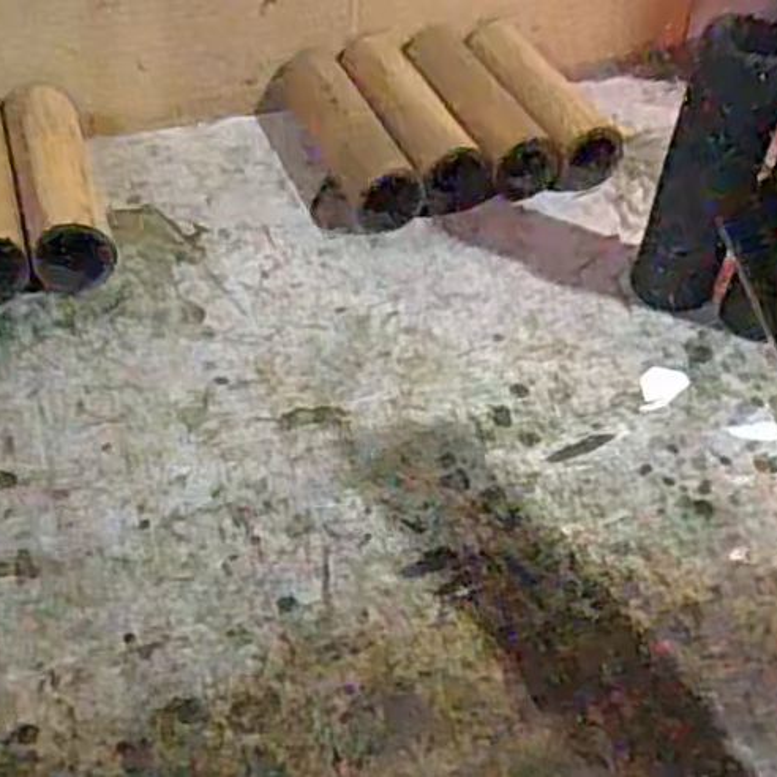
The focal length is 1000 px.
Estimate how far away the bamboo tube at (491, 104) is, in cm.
77.1
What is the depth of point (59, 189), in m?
0.662
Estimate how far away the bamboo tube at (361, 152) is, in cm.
74.4
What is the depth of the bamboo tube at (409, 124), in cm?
76.6
